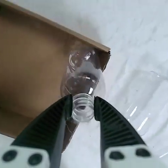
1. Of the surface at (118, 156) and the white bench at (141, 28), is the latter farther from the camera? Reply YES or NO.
YES
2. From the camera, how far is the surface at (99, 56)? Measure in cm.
21.6cm
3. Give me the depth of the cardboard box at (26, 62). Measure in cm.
23.3cm
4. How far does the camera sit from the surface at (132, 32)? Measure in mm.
220mm
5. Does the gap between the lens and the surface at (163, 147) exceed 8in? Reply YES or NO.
YES
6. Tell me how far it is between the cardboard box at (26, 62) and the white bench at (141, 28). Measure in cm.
17.1cm
